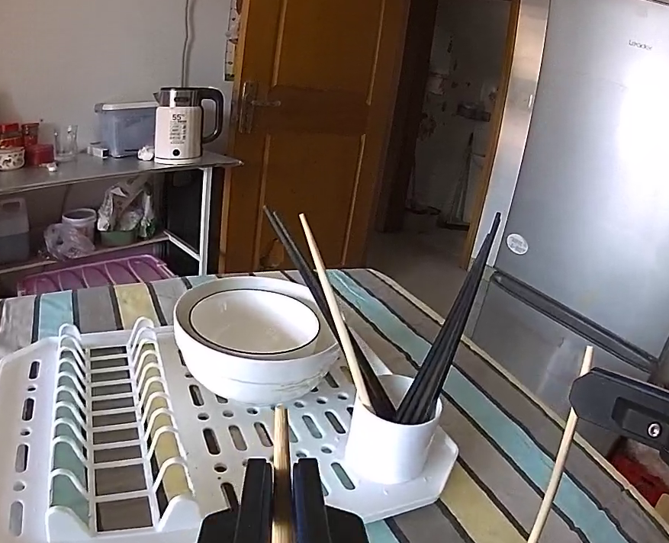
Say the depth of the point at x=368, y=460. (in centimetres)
33.8 cm.
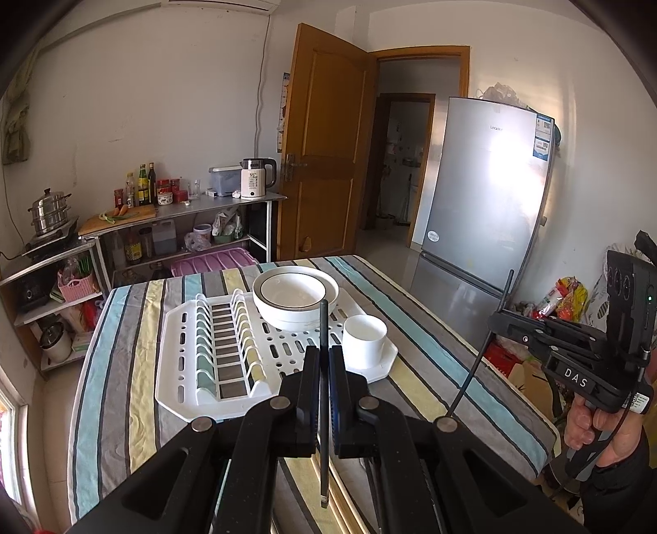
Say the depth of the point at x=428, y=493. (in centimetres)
4.1 cm.
